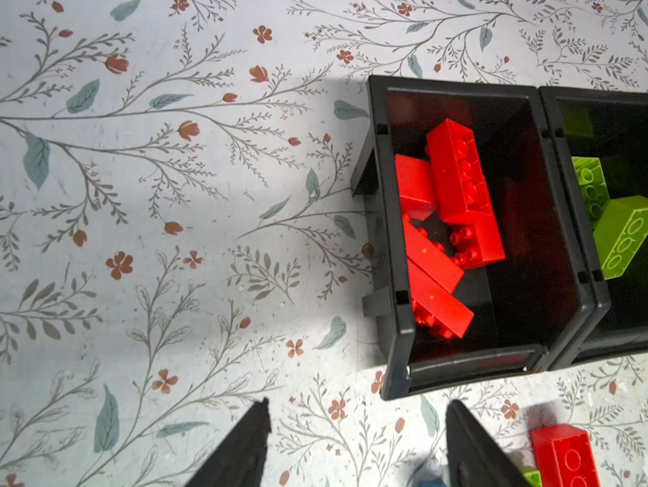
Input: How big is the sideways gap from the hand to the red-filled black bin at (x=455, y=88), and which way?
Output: 2.5 in to the right to line up with the red-filled black bin at (x=455, y=88).
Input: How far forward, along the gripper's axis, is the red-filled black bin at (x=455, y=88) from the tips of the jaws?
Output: 5.6 in from the fingertips.
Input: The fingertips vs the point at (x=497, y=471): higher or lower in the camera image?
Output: In the camera image, the fingertips appear higher than the point at (x=497, y=471).
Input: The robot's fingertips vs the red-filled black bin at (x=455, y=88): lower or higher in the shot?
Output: The robot's fingertips are lower in the shot.
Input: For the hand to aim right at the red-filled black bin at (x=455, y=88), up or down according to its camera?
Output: Should be up.
